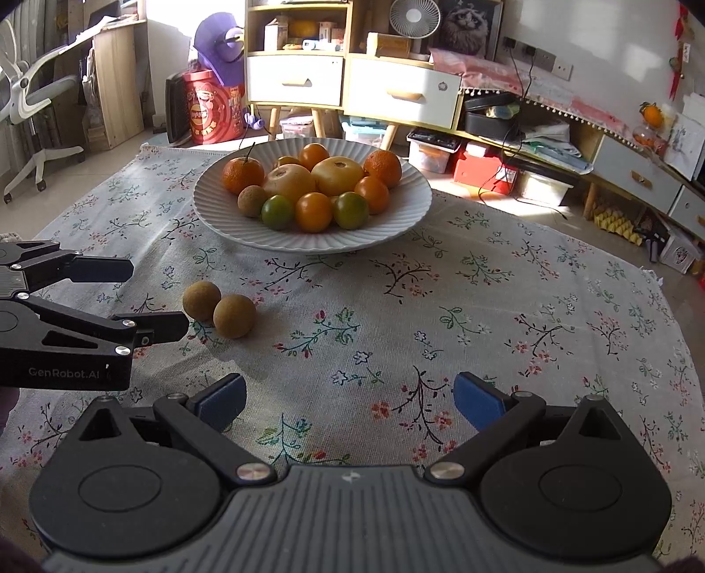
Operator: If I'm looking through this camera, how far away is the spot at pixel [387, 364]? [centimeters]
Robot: 18.9 centimeters
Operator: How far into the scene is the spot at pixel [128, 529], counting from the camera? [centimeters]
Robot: 3.2 centimeters
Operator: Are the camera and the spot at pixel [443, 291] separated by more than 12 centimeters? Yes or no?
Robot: Yes
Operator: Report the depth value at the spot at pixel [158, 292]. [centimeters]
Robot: 21.8 centimeters
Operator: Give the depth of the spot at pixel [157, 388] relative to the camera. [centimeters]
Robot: 16.5 centimeters
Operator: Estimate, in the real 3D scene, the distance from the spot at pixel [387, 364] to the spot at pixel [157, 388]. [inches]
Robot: 5.5 inches
